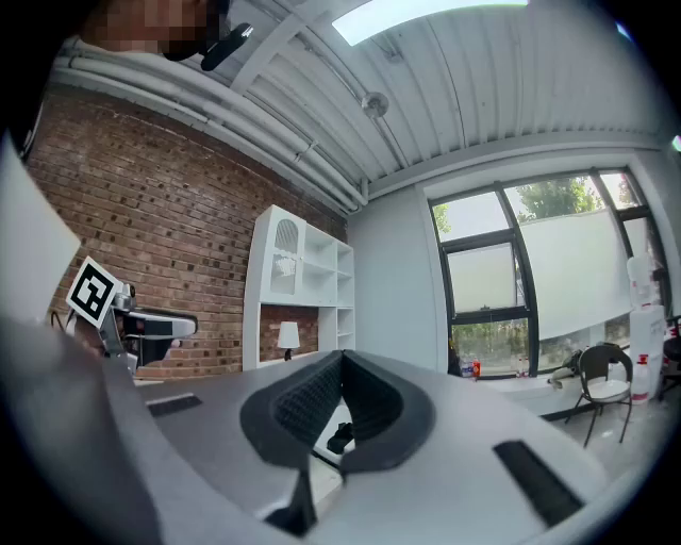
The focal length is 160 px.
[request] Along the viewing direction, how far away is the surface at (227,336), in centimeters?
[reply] ~92.4 centimeters
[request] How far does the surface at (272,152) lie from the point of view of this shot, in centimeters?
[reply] ~127.4 centimeters
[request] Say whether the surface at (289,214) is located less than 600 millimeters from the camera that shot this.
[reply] nope
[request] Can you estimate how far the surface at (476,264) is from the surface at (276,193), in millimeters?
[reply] ~2309 millimeters
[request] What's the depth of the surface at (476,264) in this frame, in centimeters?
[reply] ~153.6 centimeters
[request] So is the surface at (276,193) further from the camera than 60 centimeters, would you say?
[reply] yep
